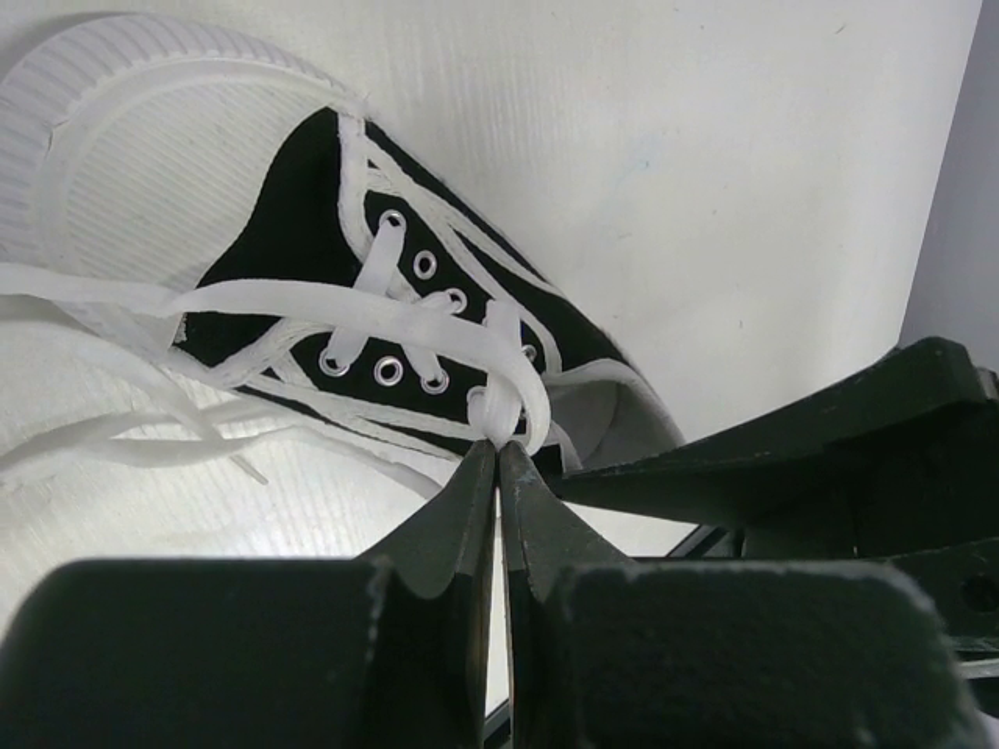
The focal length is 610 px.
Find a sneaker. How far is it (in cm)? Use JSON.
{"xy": [206, 198], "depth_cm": 14.5}
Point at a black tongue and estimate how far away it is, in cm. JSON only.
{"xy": [292, 241], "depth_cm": 16.0}
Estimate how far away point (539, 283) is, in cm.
20.6
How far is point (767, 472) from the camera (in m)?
0.185
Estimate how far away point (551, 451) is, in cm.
20.6
